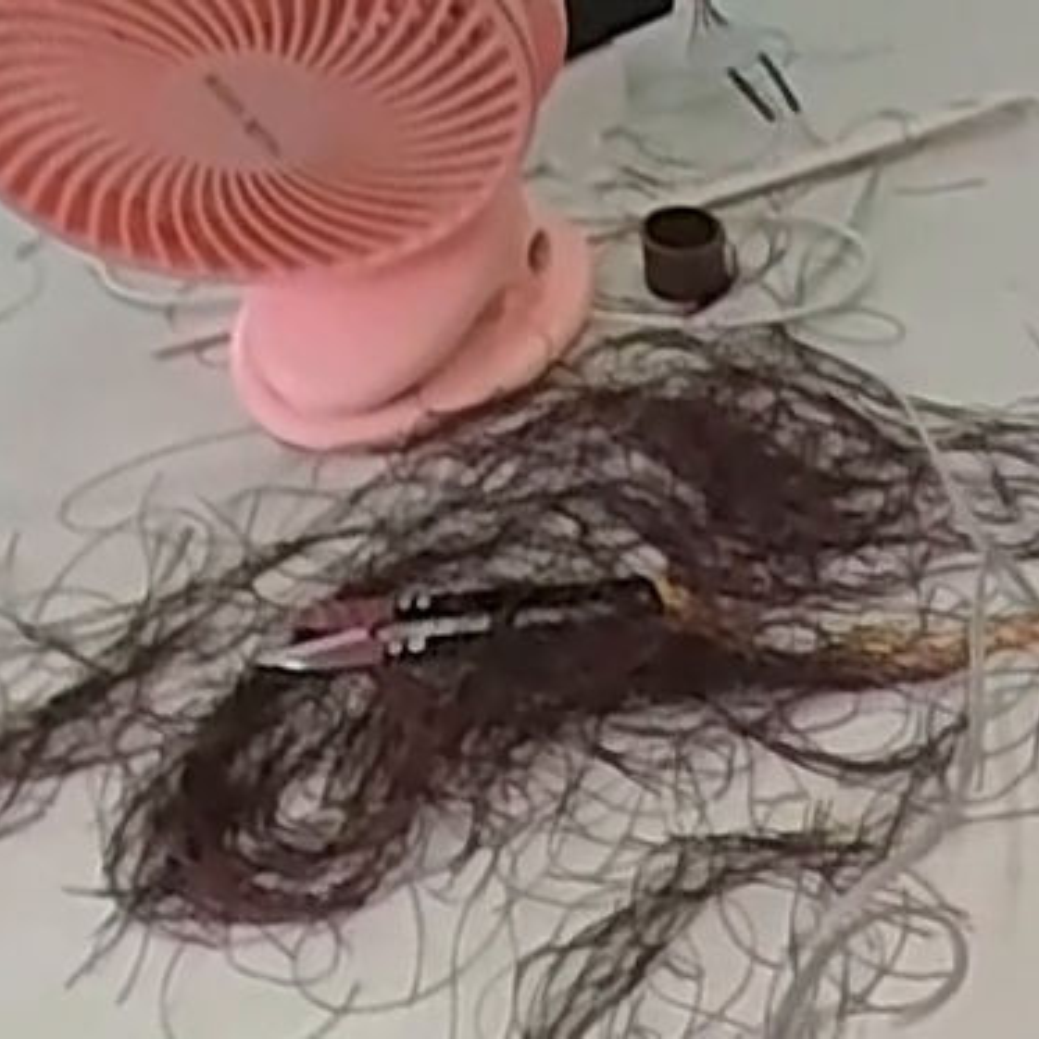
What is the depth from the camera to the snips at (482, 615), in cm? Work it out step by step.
Opposite edges: (260, 654), (667, 597)
True size across the view ≈ 10.4 cm
Size in the image = √((667 - 260)² + (654 - 597)²) = 411 px
Focal length ≈ 1790 px
Depth = focal length × true size / size in the image = 1790 × 10.4 / 411 = 45.3 cm
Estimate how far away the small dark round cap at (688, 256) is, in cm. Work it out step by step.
Opposite edges: (693, 206), (693, 308)
True size across the view ≈ 3.1 cm
Size in the image = 308 - 206 = 102 px
Depth = focal length × true size / size in the image = 1790 × 3.1 / 102 = 54.4 cm
